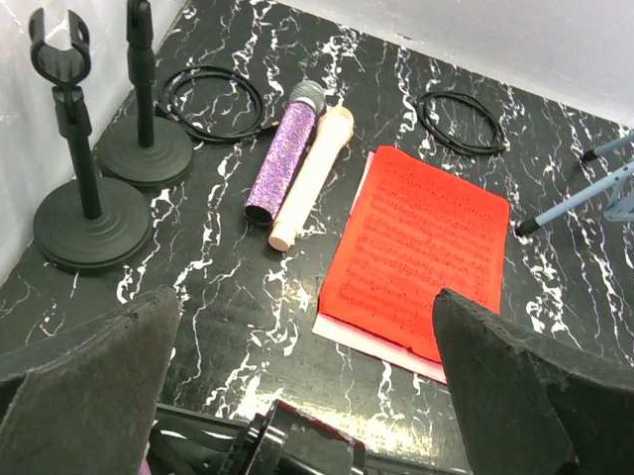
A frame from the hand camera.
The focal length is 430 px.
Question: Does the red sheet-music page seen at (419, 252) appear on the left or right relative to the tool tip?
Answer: Right

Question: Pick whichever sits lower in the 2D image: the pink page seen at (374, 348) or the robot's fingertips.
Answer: The pink page seen at (374, 348)

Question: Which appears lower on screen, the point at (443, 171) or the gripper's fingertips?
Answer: The gripper's fingertips

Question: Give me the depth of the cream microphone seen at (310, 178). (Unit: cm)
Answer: 51.9 cm

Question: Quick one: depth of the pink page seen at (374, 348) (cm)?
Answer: 45.0 cm

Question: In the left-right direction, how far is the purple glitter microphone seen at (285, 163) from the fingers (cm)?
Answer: Left 2.8 cm

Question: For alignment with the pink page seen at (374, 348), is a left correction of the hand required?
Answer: No

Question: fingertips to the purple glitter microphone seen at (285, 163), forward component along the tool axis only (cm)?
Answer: 32.0 cm

